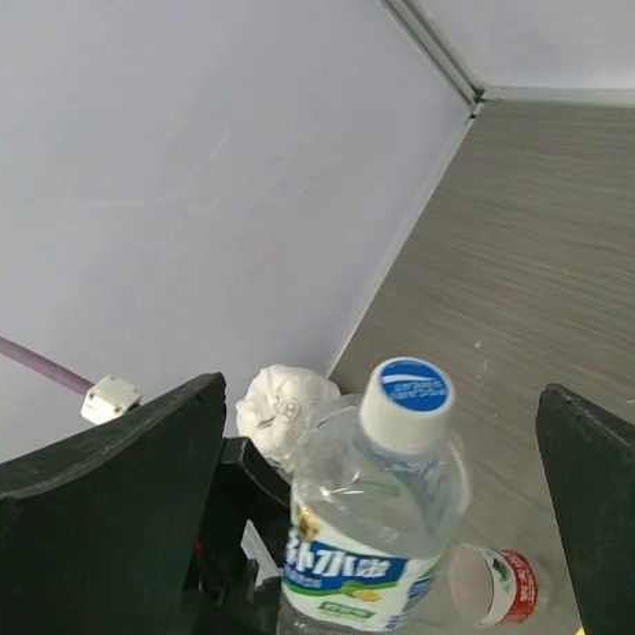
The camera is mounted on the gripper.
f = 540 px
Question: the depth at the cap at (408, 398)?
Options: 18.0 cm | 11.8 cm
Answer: 18.0 cm

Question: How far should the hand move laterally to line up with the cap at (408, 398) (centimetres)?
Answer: 1.0 cm right

